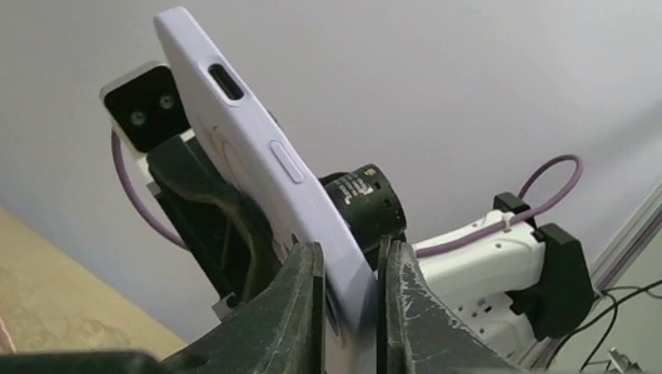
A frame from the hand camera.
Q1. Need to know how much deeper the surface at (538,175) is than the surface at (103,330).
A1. Approximately 0.104 m.

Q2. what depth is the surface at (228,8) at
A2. Approximately 0.736 m.

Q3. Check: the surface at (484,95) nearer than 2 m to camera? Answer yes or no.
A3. Yes.

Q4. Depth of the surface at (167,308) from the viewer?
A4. Approximately 0.794 m.

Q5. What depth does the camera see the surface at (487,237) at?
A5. Approximately 0.471 m.

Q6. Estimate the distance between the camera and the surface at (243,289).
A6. Approximately 0.255 m.

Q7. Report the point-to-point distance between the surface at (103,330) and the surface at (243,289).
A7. Approximately 0.482 m.

